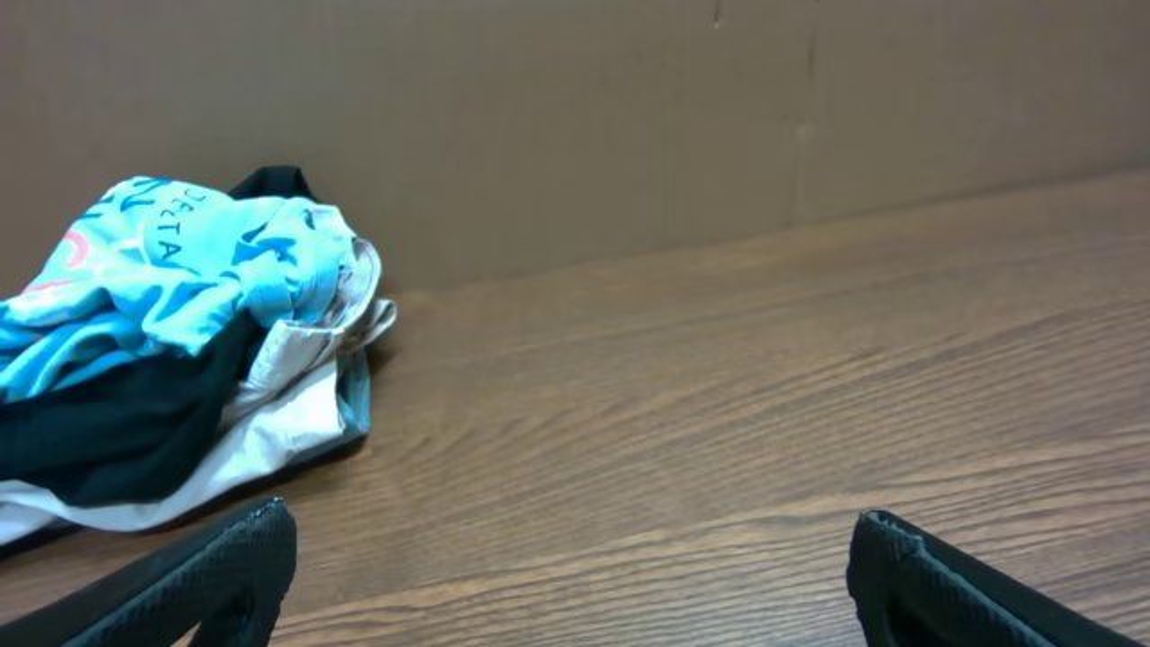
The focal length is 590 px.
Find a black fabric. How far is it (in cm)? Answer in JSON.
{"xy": [105, 441], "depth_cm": 30.4}
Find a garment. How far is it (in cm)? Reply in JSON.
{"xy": [176, 254], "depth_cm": 39.7}
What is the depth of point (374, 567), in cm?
30.7
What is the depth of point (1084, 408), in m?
0.355
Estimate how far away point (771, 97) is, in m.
0.577
